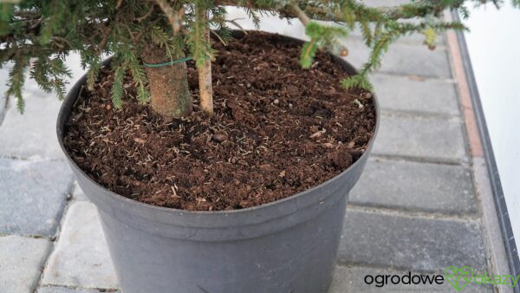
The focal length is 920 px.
Query: The gray paving stone at pixel (x=410, y=242) and the surface at (x=142, y=250): which of them is farther from the lens? Reply in plain English.
Result: From the camera's viewpoint, the farther of the gray paving stone at pixel (x=410, y=242) and the surface at (x=142, y=250) is the gray paving stone at pixel (x=410, y=242).
Query: How far away does the green twist tie at pixel (x=168, y=62) sit from the point where this was shot? Reply in plain English.
Result: The estimated depth of the green twist tie at pixel (x=168, y=62) from the camera is 1043 millimeters.
Query: Guess how far the surface at (x=220, y=73) is from the lens. Reply in plain English.
Result: The surface at (x=220, y=73) appears at a camera distance of 1190 millimeters.
Query: I'd like the distance from the camera to the surface at (x=26, y=142). Reply in plain English.
Result: The depth at the surface at (x=26, y=142) is 1490 millimeters.
Query: How far would I have to move to get from the gray paving stone at pixel (x=410, y=242) to the green twist tie at pixel (x=168, y=62) in a straight line? Reply in plain English.
Result: The gray paving stone at pixel (x=410, y=242) and the green twist tie at pixel (x=168, y=62) are 483 millimeters apart.
Query: Distance, the surface at (x=26, y=142) to the surface at (x=142, y=250)? Reply in plain English.
Result: The 3D distance between the surface at (x=26, y=142) and the surface at (x=142, y=250) comes to 519 millimeters.
Query: What depth would a depth sensor at the camera report for the surface at (x=60, y=39)? Reply in plain English.
Result: The depth of the surface at (x=60, y=39) is 923 millimeters.
